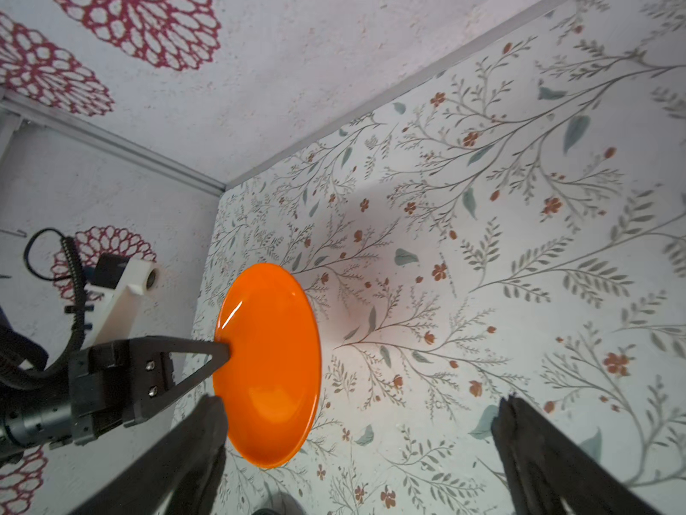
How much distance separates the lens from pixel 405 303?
300 mm

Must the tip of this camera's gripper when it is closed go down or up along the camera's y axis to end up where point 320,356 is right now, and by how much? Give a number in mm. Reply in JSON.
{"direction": "down", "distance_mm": 21}

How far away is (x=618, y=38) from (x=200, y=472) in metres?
0.365

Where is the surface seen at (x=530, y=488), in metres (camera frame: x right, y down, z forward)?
(0.053, 0.061, 0.078)

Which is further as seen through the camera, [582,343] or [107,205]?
[107,205]

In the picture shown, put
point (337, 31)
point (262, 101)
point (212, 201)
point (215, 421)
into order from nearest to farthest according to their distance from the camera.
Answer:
point (215, 421)
point (337, 31)
point (262, 101)
point (212, 201)

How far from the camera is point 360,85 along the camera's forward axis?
43.3 centimetres

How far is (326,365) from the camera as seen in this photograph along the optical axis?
14.25 inches

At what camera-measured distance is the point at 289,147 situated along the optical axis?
1.893 ft

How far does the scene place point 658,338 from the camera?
163mm

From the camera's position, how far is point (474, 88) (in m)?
0.294

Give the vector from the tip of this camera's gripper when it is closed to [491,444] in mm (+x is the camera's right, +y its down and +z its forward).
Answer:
(108, 87, 121)

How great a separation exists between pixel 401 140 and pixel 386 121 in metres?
0.047

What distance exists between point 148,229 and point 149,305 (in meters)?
0.165

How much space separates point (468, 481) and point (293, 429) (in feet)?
0.470

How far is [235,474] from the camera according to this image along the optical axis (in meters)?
0.444

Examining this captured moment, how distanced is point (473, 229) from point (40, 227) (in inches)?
30.20

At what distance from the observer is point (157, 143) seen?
25.90 inches

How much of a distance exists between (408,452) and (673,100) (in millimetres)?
329

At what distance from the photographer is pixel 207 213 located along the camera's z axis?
2.635ft

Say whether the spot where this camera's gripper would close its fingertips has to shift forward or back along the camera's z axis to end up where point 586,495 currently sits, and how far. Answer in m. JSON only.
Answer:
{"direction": "back", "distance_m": 0.038}

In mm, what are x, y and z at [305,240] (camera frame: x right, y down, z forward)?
(-56, -25, 453)

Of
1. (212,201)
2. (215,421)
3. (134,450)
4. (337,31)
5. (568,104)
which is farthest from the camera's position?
(212,201)

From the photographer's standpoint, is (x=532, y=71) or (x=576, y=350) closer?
(x=576, y=350)

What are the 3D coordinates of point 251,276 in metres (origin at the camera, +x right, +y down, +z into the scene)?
(-0.084, 0.016, 0.278)

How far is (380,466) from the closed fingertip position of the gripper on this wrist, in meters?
0.234

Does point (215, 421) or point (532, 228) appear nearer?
point (215, 421)
